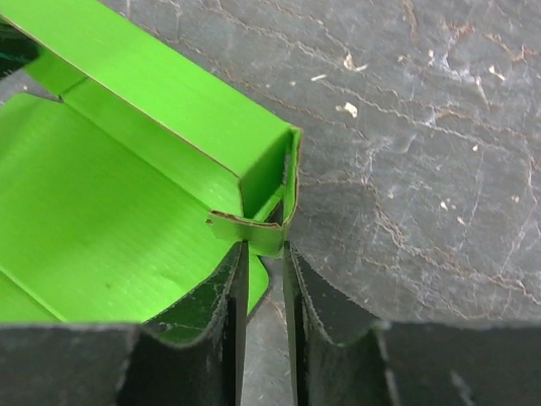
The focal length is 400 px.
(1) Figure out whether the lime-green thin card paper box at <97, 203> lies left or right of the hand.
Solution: Left.
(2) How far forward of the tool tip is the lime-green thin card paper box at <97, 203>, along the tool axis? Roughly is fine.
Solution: 4 centimeters.
